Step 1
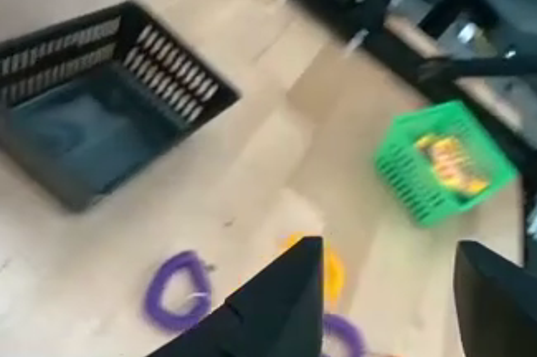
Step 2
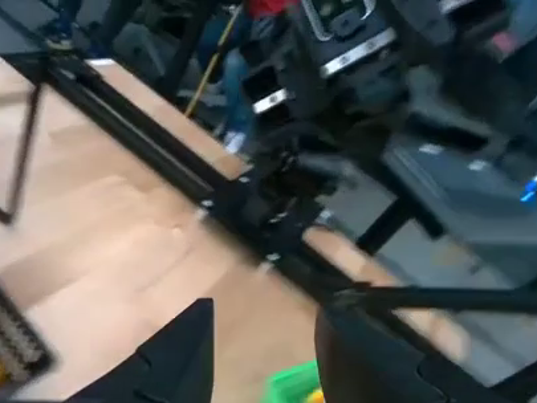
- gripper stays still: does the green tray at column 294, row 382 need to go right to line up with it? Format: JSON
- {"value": false}
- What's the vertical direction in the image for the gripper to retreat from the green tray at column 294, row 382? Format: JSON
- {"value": "up"}
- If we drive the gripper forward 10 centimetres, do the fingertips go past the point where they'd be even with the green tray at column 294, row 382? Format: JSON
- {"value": false}
